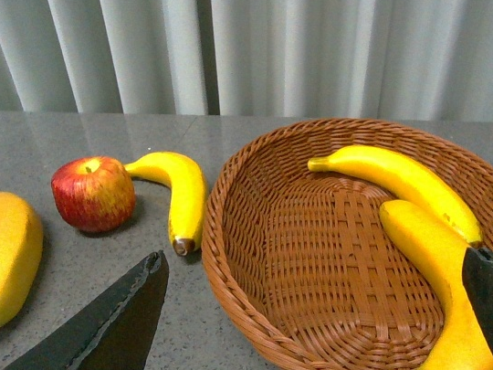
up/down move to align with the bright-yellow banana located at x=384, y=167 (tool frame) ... Down by 12 centimeters
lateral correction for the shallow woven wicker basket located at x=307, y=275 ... Right
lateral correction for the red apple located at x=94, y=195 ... Left
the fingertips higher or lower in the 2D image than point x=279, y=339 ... Higher
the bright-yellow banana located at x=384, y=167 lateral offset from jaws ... Right by 11 centimeters
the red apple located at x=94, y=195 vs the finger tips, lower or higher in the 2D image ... Higher
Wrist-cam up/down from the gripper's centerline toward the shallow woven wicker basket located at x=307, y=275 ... Down
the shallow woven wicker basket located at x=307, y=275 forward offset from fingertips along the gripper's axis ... 14 centimeters
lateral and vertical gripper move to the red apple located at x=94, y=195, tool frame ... Left by 17 centimeters, down by 11 centimeters
